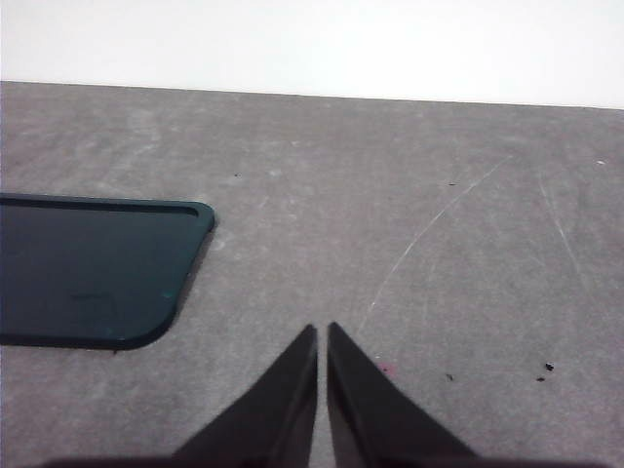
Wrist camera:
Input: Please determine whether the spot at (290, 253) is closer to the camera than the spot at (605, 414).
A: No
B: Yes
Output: A: No
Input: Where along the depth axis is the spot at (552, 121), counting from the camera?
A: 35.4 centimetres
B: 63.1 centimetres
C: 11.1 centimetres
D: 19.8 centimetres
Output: B: 63.1 centimetres
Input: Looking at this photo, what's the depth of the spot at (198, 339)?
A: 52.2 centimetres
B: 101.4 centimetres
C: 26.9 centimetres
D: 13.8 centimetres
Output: C: 26.9 centimetres
